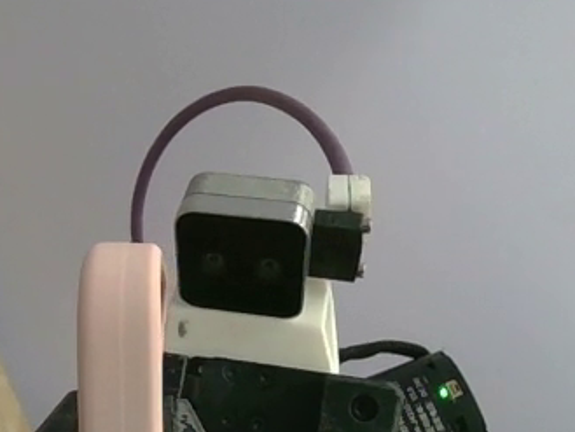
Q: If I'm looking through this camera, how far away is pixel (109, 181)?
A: Roughly 813 mm
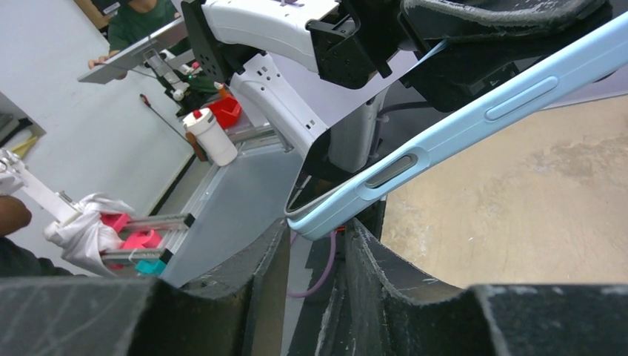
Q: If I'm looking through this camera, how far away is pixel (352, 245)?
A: Roughly 107 mm
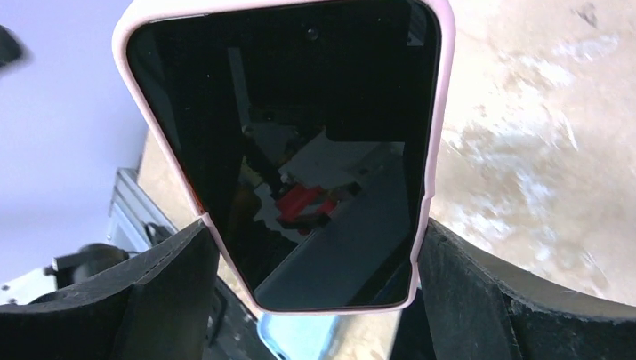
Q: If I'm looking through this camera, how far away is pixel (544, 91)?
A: Roughly 235 mm
